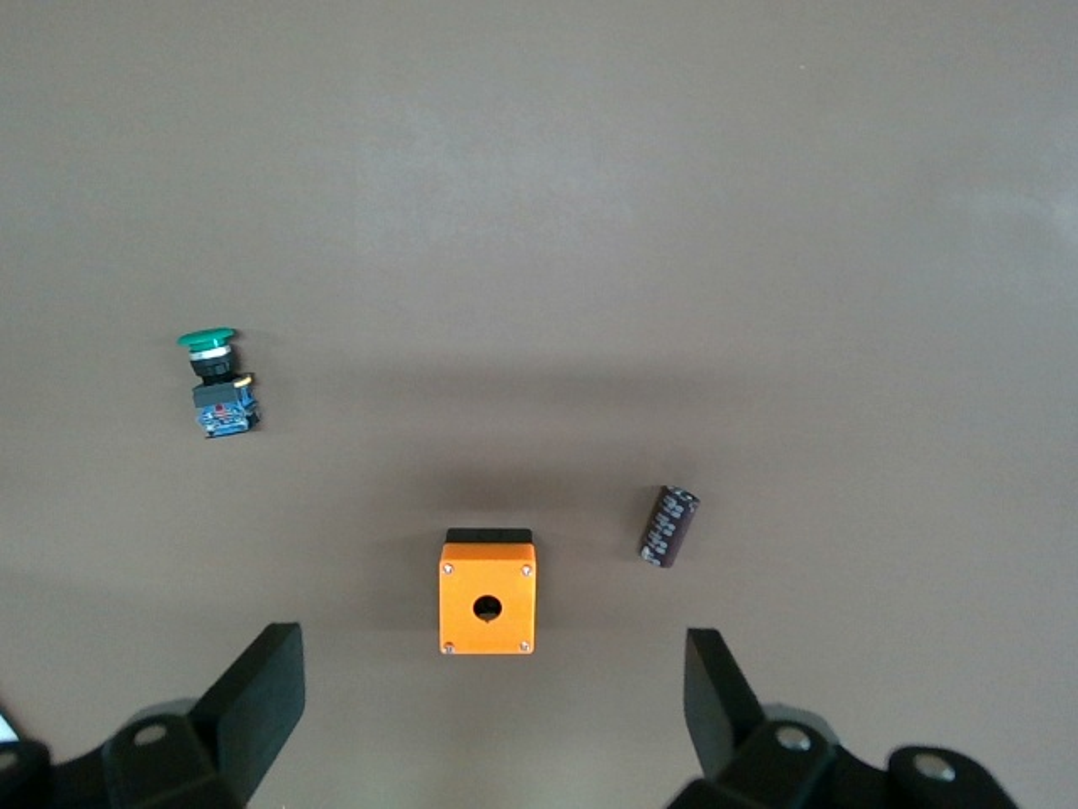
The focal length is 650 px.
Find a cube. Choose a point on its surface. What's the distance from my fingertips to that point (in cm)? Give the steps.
Where the fingertips would meet: at (500, 644), depth ≈ 16.4 cm
Cube: at (485, 594), depth ≈ 49.3 cm
Forward = object depth − fingertip depth = 49.3 − 16.4 = 32.9 cm
Right of the fingertips ≈ -3.2 cm
Down from the fingertips ≈ 8.2 cm
Total distance = √(forward² + right² + down²) = √(32.9² + (-3.2)² + 8.2²) = 34.1 cm
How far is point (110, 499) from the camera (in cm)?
52.3
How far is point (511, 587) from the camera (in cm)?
49.3
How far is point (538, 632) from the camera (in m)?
0.57
